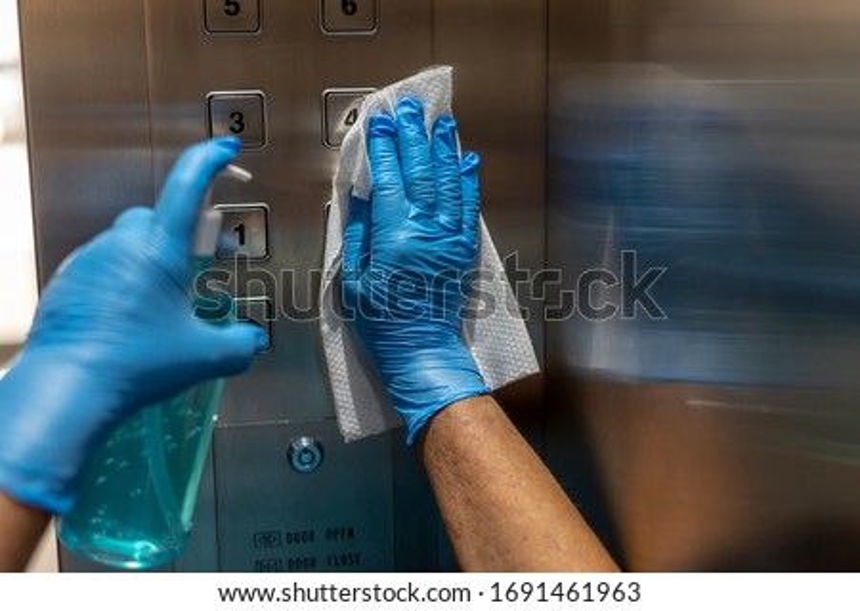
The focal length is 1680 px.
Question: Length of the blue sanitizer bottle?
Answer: ~215 millimetres.

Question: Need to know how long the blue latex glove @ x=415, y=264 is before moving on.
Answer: ~200 millimetres.

